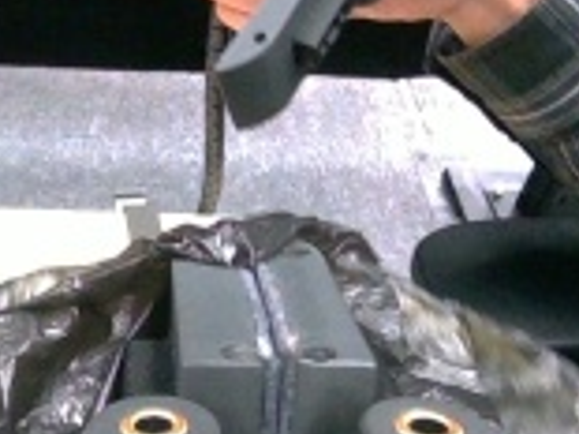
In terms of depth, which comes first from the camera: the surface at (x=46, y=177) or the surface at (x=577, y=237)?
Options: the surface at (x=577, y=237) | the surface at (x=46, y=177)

the surface at (x=577, y=237)

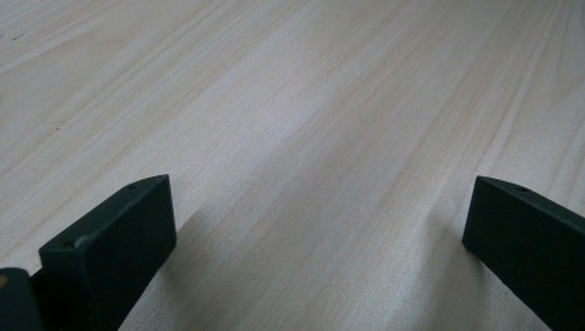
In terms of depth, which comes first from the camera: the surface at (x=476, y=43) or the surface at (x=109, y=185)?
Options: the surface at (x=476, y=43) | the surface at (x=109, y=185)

the surface at (x=109, y=185)

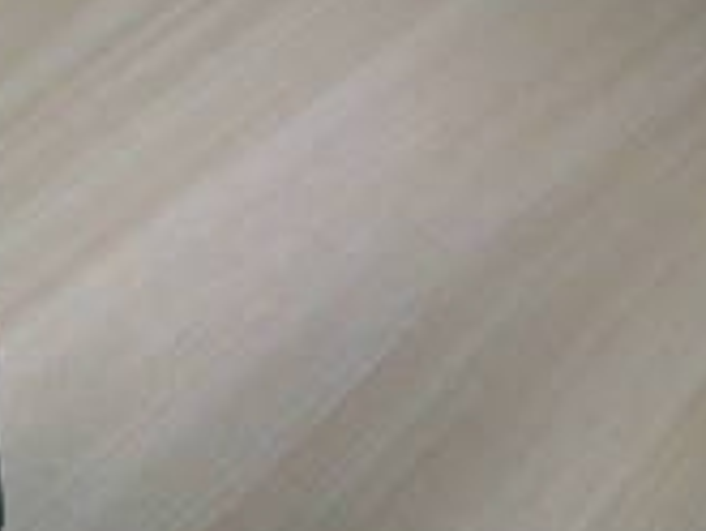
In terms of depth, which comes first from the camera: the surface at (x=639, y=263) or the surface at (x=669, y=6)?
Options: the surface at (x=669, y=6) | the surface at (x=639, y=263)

the surface at (x=639, y=263)

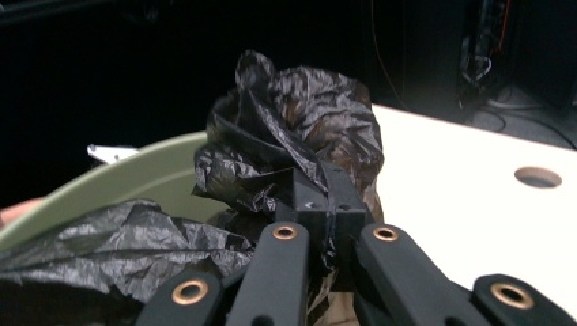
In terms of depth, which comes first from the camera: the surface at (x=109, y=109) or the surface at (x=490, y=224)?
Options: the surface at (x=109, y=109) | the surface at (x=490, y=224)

the surface at (x=490, y=224)

